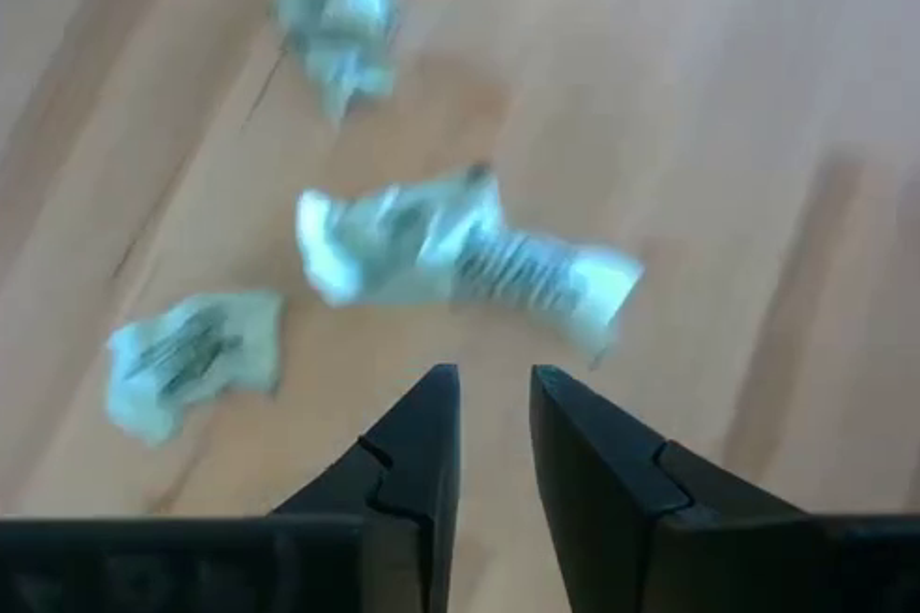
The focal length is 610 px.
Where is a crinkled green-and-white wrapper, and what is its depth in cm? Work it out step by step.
Position in the image: (197, 352)
Edges: (107, 399), (277, 326)
Size in pixels = sqrt((277 - 107)**2 + (399 - 326)**2) = 185 px
Actual size ~ 4.9 cm
Distance = focal length * actual size / size in pixels = 610 * 4.9 / 185 = 16.2 cm
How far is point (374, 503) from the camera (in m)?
0.061
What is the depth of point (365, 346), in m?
0.173
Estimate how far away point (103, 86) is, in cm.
20.7
